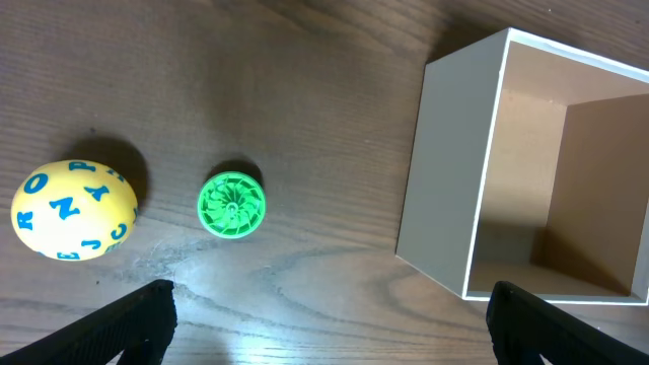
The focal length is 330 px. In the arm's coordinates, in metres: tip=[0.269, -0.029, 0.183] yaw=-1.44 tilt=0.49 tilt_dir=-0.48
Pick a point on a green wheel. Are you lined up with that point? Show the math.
Green wheel: at (232, 206)
Spot straight below the gripper: (262, 213)
Offset right in the picture: about -0.022 m
Offset up in the picture: about 0.006 m
Picture right, in the arm's axes = (cos(yaw), sin(yaw)) = (cos(-1.44), sin(-1.44)) = (0.130, -0.991)
Picture up, in the arm's axes = (-sin(yaw), cos(yaw)) = (0.991, 0.130)
Move = offset right * picture right + offset up * picture up = -0.022 * (0.130, -0.991) + 0.006 * (0.991, 0.130) = (0.003, 0.023) m
Goal = tip + move = (0.269, -0.029) + (0.003, 0.023) = (0.272, -0.006) m
Distance to move = sqrt(0.003^2 + 0.023^2) = 0.023 m
Lined up (within 0.02 m)? 0.023 >= 0.02, so no
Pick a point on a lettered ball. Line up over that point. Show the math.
Lettered ball: at (74, 211)
Spot straight below the gripper: (262, 213)
Offset right in the picture: about -0.113 m
Offset up in the picture: about 0.011 m
Picture right, in the arm's axes = (cos(yaw), sin(yaw)) = (cos(-1.44), sin(-1.44)) = (0.130, -0.991)
Picture up, in the arm's axes = (-sin(yaw), cos(yaw)) = (0.991, 0.130)
Move = offset right * picture right + offset up * picture up = -0.113 * (0.130, -0.991) + 0.011 * (0.991, 0.130) = (-0.004, 0.113) m
Goal = tip + move = (0.269, -0.029) + (-0.004, 0.113) = (0.265, 0.084) m
Distance to move = sqrt((-0.004)^2 + 0.113^2) = 0.113 m
Lined up already (within 0.02 m)? 0.113 >= 0.02, so no
